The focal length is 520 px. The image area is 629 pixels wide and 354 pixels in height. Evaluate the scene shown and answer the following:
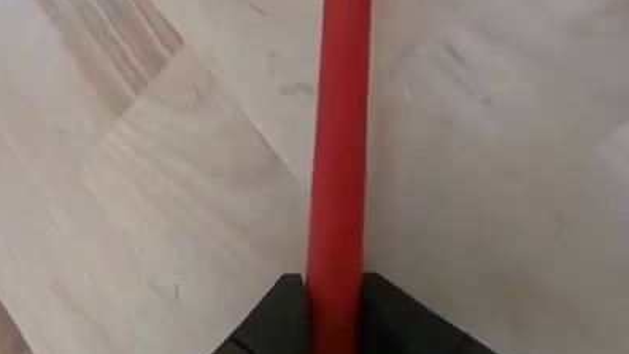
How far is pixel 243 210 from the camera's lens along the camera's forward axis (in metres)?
0.10

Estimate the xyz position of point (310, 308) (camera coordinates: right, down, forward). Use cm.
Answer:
(-0.1, 2.3, 9.0)

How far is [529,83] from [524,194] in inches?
0.74

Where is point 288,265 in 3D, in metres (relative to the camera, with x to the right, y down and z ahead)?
(-0.005, 0.017, 0.097)

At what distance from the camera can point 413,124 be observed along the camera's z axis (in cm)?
9.4

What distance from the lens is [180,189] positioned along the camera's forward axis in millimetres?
103

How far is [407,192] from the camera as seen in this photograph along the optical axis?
0.09m

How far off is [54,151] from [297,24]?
0.195 ft

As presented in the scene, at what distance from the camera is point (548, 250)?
88mm

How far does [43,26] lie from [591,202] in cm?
11.5

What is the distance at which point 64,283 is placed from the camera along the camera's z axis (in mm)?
107

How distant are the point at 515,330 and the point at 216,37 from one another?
0.08 m

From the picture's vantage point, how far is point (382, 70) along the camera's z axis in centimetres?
9.6

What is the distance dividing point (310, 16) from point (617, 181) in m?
0.06

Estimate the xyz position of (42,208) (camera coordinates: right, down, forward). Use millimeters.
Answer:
(-60, 7, 109)

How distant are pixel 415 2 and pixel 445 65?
13 millimetres

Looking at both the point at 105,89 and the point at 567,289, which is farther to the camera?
the point at 105,89

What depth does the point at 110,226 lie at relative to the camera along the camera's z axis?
10.5 centimetres

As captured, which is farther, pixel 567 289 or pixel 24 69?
pixel 24 69

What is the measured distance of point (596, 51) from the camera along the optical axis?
8.9cm
